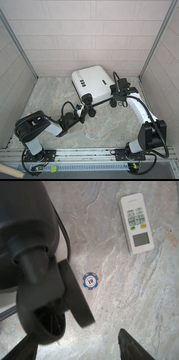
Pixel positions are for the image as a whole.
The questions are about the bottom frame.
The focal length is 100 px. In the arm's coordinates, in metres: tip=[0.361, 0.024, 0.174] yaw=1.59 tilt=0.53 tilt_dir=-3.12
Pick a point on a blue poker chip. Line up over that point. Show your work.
Blue poker chip: pixel (90, 280)
Spot straight below the gripper: (75, 302)
Gap right in the picture ≈ 0.041 m
Gap up in the picture ≈ 0.052 m
Picture right, in the arm's axes = (cos(yaw), sin(yaw)) = (cos(1.59), sin(1.59)) = (-0.019, 1.000)
Picture up, in the arm's axes = (-sin(yaw), cos(yaw)) = (-1.000, -0.019)
Move = gap right × picture right + gap up × picture up = 0.041 × (-0.019, 1.000) + 0.052 × (-1.000, -0.019) = (-0.053, 0.040) m
Target = tip + move = (0.361, 0.024) + (-0.053, 0.040) = (0.308, 0.064) m
Length of the move = √((-0.053)² + 0.040²) = 0.066 m
Lined up before the move (within 0.02 m)? 0.066 ≥ 0.02, so no
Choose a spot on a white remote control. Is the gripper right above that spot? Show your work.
White remote control: pixel (136, 223)
Spot straight below the gripper: (75, 302)
Gap right in the picture ≈ 0.150 m
Gap up in the picture ≈ 0.182 m
Picture right, in the arm's axes = (cos(yaw), sin(yaw)) = (cos(1.59), sin(1.59)) = (-0.019, 1.000)
Picture up, in the arm's axes = (-sin(yaw), cos(yaw)) = (-1.000, -0.019)
Move = gap right × picture right + gap up × picture up = 0.150 × (-0.019, 1.000) + 0.182 × (-1.000, -0.019) = (-0.185, 0.147) m
Target = tip + move = (0.361, 0.024) + (-0.185, 0.147) = (0.176, 0.171) m
Length of the move = √((-0.185)² + 0.147²) = 0.236 m
Lined up (within 0.02 m)? 0.236 ≥ 0.02, so no
